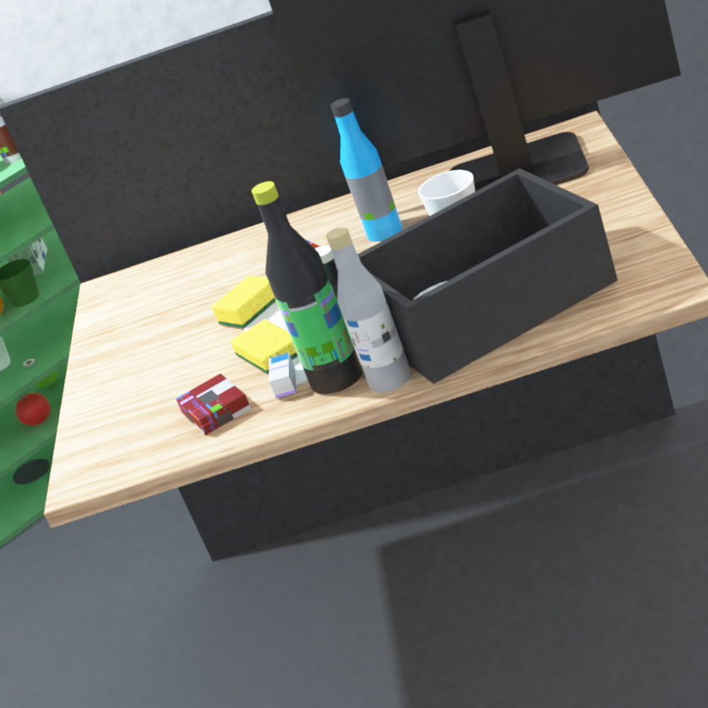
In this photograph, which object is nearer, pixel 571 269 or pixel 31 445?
pixel 571 269

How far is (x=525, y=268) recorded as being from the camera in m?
1.940

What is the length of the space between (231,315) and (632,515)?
88.5 cm

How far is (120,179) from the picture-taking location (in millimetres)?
2535

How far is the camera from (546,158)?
7.827ft

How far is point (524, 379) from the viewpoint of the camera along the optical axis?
2806 millimetres

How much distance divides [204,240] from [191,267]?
12.7cm

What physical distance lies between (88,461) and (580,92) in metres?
0.957

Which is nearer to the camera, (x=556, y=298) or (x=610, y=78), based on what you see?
(x=556, y=298)

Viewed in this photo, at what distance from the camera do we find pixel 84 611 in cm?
294.7

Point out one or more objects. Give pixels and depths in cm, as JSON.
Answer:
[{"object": "sponge", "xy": [263, 344], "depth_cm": 212.2}]

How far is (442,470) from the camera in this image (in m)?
2.893

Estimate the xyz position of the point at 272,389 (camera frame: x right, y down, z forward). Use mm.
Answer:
(-111, 48, 2028)

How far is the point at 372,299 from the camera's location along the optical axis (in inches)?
74.78

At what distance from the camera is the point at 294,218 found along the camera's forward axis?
252.5 centimetres

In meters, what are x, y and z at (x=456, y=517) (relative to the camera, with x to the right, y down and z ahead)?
(0.196, 0.312, 2.824)

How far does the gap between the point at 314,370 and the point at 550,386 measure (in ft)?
3.075
